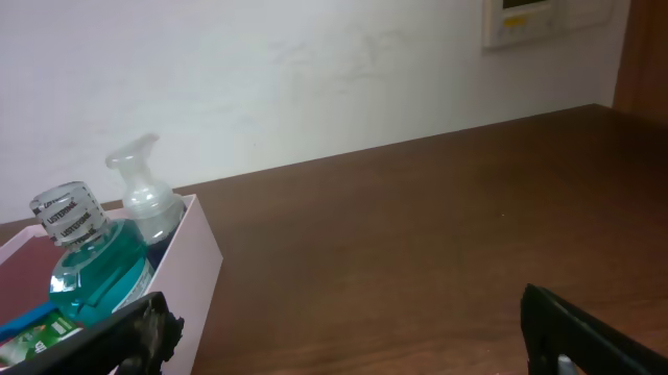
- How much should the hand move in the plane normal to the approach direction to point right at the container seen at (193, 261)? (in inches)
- Left: 5.4in, then down: 5.4in
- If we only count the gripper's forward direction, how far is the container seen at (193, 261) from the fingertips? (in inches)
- ~7.9in
